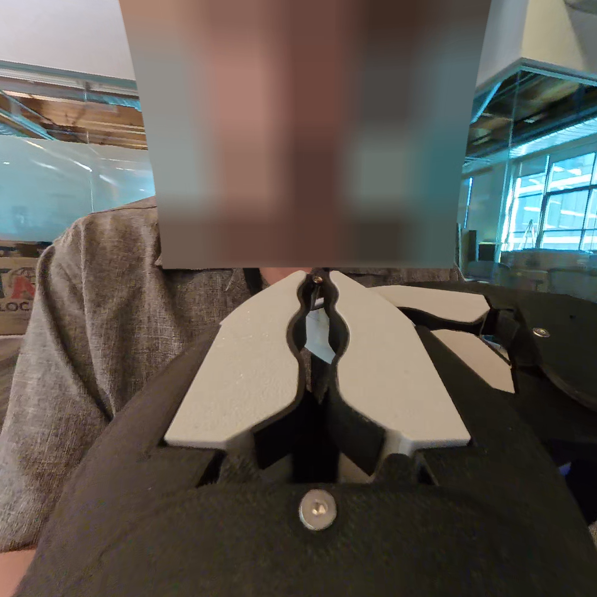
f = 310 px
What's the camera depth reading for the white slip at pixel (319, 329), in centimeters? No need to be exact. Tell me briefly.
14 centimeters or so.
As seen in the photo, which lies farther from the camera: the surface at (440, 376) or the surface at (560, 62)? Tell me briefly.
Looks like the surface at (560, 62).
Give the depth of the surface at (494, 199) relative to the camera. In centimeters, please. No need to be exact. Tell me briefly.
Somewhere near 447 centimeters.
How far off is the surface at (196, 510) from whoever took this picture, in centimeters? No need to be exact. Tell me briefly.
Roughly 5 centimeters from the viewpoint.
How much distance separates the camera from the surface at (504, 301), in centimeters? No need to be exact. Tell me briefly.
Close to 14 centimeters.
Does the surface at (569, 326) sit beyond the 17 centimeters mark from the camera?
No.
